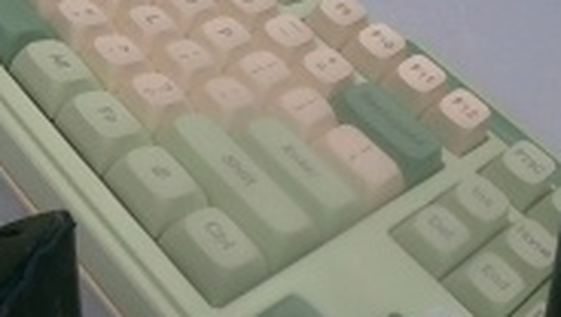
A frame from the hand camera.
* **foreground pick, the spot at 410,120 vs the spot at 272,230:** spot at 272,230
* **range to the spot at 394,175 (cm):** 19.2
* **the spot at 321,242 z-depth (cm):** 17.4
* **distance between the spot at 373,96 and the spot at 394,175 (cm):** 3.4
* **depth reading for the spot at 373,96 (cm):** 21.5
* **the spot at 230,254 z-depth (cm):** 15.4
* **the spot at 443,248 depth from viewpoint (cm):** 17.8
